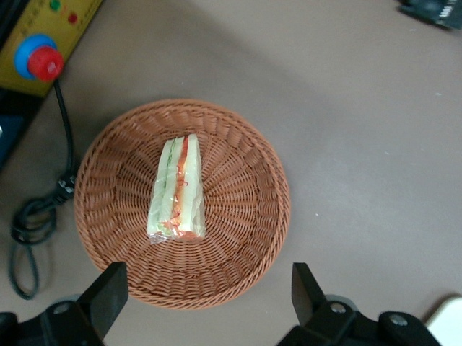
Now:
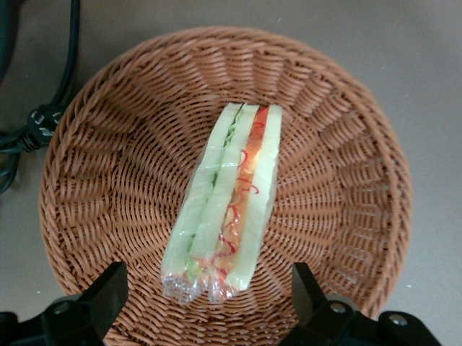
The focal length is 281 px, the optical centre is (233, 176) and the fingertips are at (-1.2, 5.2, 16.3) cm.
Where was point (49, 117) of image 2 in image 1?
[68, 180]
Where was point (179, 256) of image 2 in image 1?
[153, 224]
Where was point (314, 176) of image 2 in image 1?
[230, 166]
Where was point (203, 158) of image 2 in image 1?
[157, 176]
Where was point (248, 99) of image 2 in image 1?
[178, 134]
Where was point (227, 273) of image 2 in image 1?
[178, 225]
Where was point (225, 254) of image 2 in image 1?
[175, 217]
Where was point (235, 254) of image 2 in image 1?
[180, 215]
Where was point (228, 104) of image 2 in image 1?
[166, 141]
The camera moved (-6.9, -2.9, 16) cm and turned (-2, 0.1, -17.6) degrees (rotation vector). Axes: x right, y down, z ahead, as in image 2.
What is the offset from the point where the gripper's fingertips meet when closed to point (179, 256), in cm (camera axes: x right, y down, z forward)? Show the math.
In image 1: (153, 224)
Lens distortion: small
Without the rotation = (153, 224) rotated by (2, -0.1, 17.6) degrees = (144, 188)
Shift in y = 188 - 256 = -68 px
Pixels from centre = 188 - 176 = 12 px
Depth = (focal length * move down - pixels from centre * move ahead) / shift = (281 * (-2.9) - 12 * 16) / (-68) = (-814.9 - 192) / (-68) = -1006.9 / (-68) = 14.8 cm
Right of the camera = (x - centre x) * depth / focal length = (179 - 233) * 14.8 / 281 = -2.8 cm
Down from the camera = (y - centre y) * depth / focal length = (256 - 176) * 14.8 / 281 = 4.2 cm
From the fingertips = (right, down, depth) - fingertips = (-2.8, 4.2, 14.8) - (-1.2, 5.2, 16.3) = (-1.6, -1.0, -1.5) cm
If I closed now, would that point be between the fingertips? maybe
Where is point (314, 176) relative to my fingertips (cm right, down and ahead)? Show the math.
In image 1: (230, 166)
Lens distortion: small
Without the rotation = (230, 166) rotated by (2, -0.1, 17.6) degrees = (234, 156)
Shift in x = 234 - 314 = -80 px
Pixels from centre = 234 - 233 = 1 px
Depth = (focal length * move right - pixels from centre * move ahead) / shift = (281 * (-6.9) - 1 * 16) / (-80) = (-1938.9 - 16) / (-80) = -1954.9 / (-80) = 24.4 cm
Right of the camera = (x - centre x) * depth / focal length = (314 - 233) * 24.4 / 281 = 7.0 cm
Down from the camera = (y - centre y) * depth / focal length = (176 - 176) * 24.4 / 281 = 0.0 cm
From the fingertips = (right, down, depth) - fingertips = (7.0, 0.0, 24.4) - (-1.2, 5.2, 16.3) = (8.2, -5.2, 8.1) cm
If I closed now, would that point be between the fingertips? no
